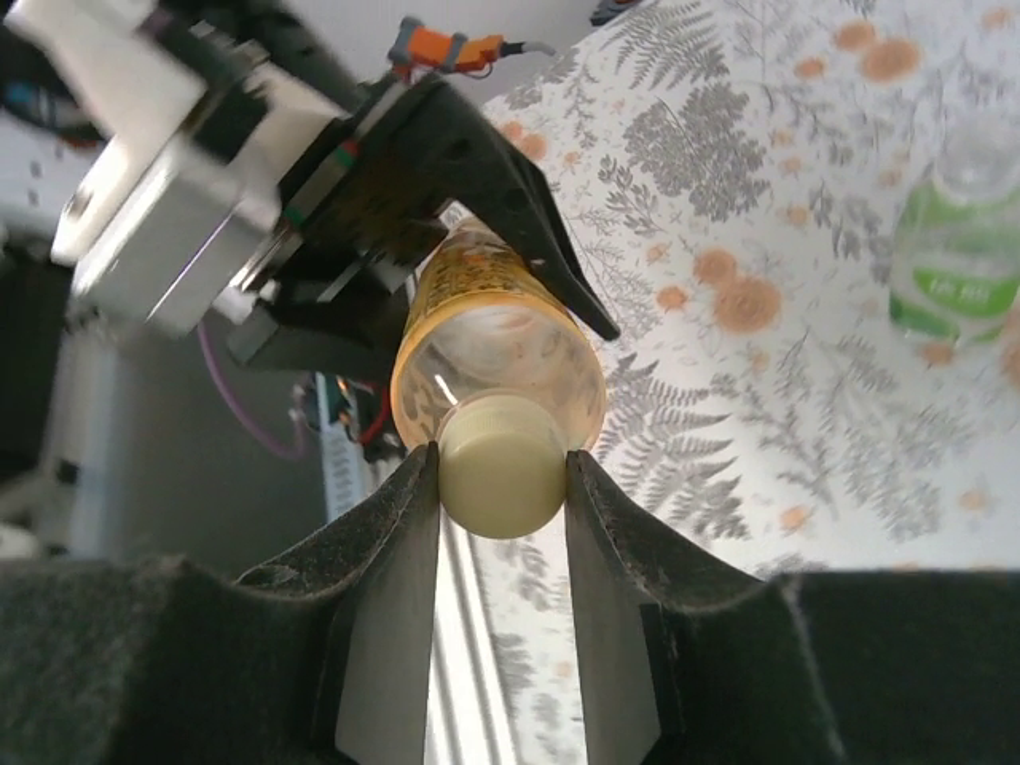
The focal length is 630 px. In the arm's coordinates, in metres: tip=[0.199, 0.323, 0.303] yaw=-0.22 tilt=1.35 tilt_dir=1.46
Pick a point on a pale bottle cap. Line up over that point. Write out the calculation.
Pale bottle cap: at (501, 462)
Going straight down, the gripper lands at: (505, 460)
Gap right in the image ≈ 0.004 m
Gap up in the image ≈ -0.004 m
Image right, in the arm's axes = (cos(yaw), sin(yaw)) = (cos(-0.22), sin(-0.22)) = (0.976, -0.218)
Image up, in the arm's axes = (-sin(yaw), cos(yaw)) = (0.218, 0.976)
Move = gap right × image right + gap up × image up = 0.004 × (0.976, -0.218) + (-0.004) × (0.218, 0.976) = (0.003, -0.005) m
Goal = tip + move = (0.199, 0.323) + (0.003, -0.005) = (0.202, 0.318) m
Distance to move = √(0.003² + (-0.005)²) = 0.006 m
Lined up before moving (within 0.02 m)? 0.006 < 0.02, so yes
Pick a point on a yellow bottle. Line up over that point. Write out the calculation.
Yellow bottle: at (494, 335)
Going straight down, the gripper lands at: (505, 460)
Gap right in the image ≈ -0.005 m
Gap up in the image ≈ 0.037 m
Image right, in the arm's axes = (cos(yaw), sin(yaw)) = (cos(-0.22), sin(-0.22)) = (0.976, -0.218)
Image up, in the arm's axes = (-sin(yaw), cos(yaw)) = (0.218, 0.976)
Move = gap right × image right + gap up × image up = -0.005 × (0.976, -0.218) + 0.037 × (0.218, 0.976) = (0.003, 0.037) m
Goal = tip + move = (0.199, 0.323) + (0.003, 0.037) = (0.202, 0.360) m
Distance to move = √(0.003² + 0.037²) = 0.037 m
Lined up before moving (within 0.02 m)? 0.037 ≥ 0.02, so no
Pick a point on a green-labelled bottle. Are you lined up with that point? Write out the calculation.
Green-labelled bottle: at (957, 238)
Going straight down, the gripper lands at: (505, 460)
Gap right in the image ≈ 0.146 m
Gap up in the image ≈ 0.139 m
Image right, in the arm's axes = (cos(yaw), sin(yaw)) = (cos(-0.22), sin(-0.22)) = (0.976, -0.218)
Image up, in the arm's axes = (-sin(yaw), cos(yaw)) = (0.218, 0.976)
Move = gap right × image right + gap up × image up = 0.146 × (0.976, -0.218) + 0.139 × (0.218, 0.976) = (0.173, 0.104) m
Goal = tip + move = (0.199, 0.323) + (0.173, 0.104) = (0.372, 0.427) m
Distance to move = √(0.173² + 0.104²) = 0.202 m
Lined up (within 0.02 m)? 0.202 ≥ 0.02, so no
